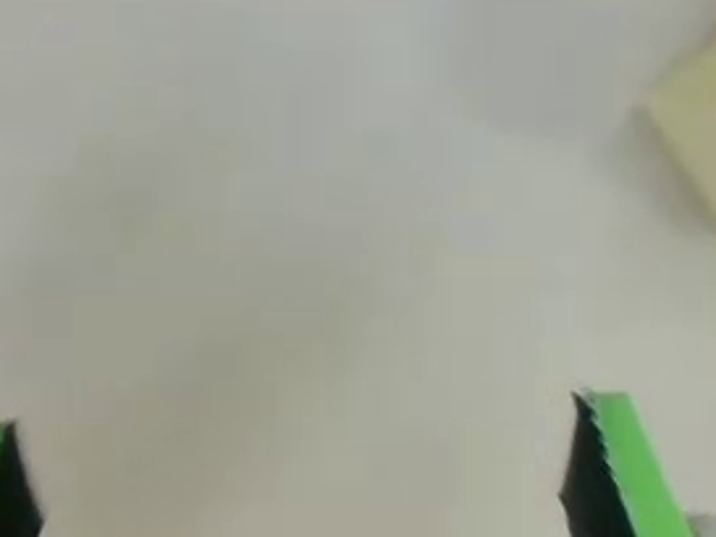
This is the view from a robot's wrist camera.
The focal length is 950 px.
Operator: In terms of distance to the camera, which is greater: the point at (x=436, y=438) or the point at (x=638, y=483)?
Robot: point at (x=436, y=438)
Operator: Is the point at (x=515, y=210) in excess of 30 cm from the lens?
Robot: yep
Operator: Please tell me the depth of the point at (x=166, y=14) as seen from the camera. I need it in centimeters. Round it. Just the number.
Robot: 36
Operator: Quick one: depth of the point at (x=594, y=472)? I need it in centimeters. Round it. Just the number.
Robot: 13
